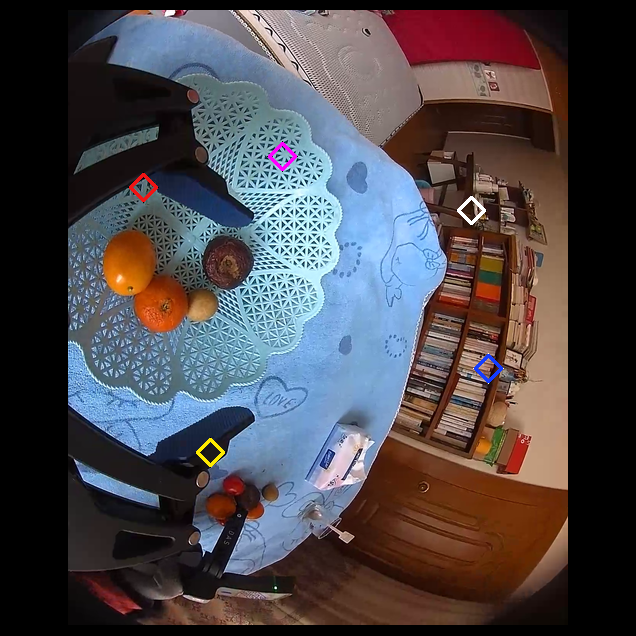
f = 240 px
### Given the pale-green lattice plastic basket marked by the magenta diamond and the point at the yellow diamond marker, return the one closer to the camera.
The point at the yellow diamond marker.

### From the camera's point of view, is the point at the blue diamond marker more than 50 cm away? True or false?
True.

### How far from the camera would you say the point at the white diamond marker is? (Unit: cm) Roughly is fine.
Roughly 145 cm.

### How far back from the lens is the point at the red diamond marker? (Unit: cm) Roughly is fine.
Roughly 11 cm.

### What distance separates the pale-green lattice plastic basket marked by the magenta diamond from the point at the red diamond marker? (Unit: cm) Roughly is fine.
Roughly 11 cm.

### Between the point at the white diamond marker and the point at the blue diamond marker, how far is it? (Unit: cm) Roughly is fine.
Roughly 122 cm.

